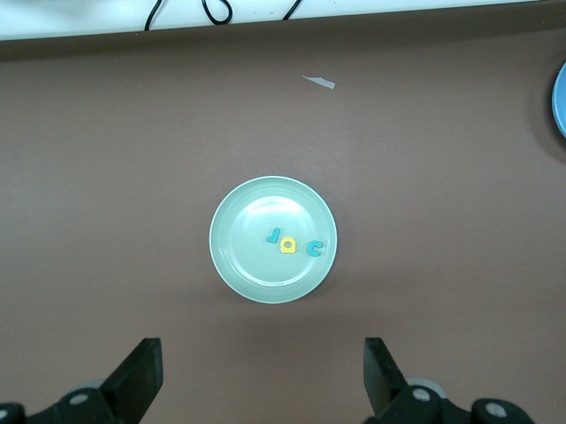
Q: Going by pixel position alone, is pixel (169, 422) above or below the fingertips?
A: below
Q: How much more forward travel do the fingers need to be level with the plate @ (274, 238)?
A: ~38 cm
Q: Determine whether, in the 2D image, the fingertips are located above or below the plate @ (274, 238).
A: below
